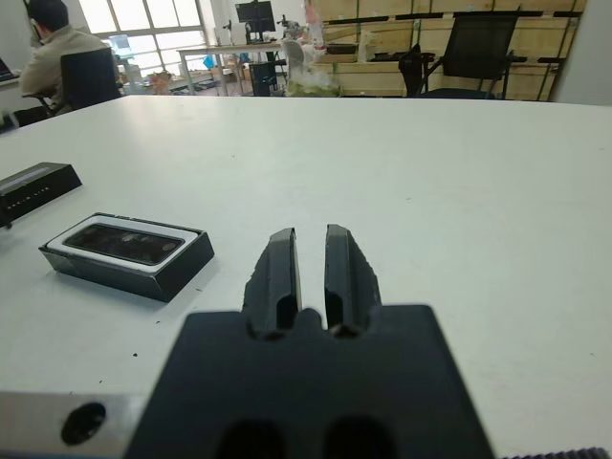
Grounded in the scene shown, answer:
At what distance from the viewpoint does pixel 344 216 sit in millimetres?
241

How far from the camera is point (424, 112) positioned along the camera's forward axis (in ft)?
1.650

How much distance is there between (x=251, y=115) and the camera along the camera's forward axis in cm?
57.5

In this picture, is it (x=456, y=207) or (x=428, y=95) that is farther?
(x=428, y=95)

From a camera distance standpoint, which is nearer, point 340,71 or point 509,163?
point 509,163

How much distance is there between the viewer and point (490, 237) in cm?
20.5

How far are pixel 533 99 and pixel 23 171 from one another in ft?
9.731

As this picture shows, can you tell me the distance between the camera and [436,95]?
2.006 metres

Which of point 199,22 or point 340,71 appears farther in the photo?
point 199,22

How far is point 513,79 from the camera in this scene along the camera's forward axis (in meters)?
2.166

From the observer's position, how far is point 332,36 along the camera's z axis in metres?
2.743

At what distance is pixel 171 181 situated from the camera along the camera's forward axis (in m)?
0.326

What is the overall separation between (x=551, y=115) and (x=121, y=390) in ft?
2.075

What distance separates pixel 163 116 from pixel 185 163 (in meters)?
0.338

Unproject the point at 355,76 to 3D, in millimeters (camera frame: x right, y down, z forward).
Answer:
(343, -1484, 2483)

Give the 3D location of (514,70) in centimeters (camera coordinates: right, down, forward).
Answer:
(152.2, -134.0, 213.7)

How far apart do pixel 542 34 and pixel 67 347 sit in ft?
9.752
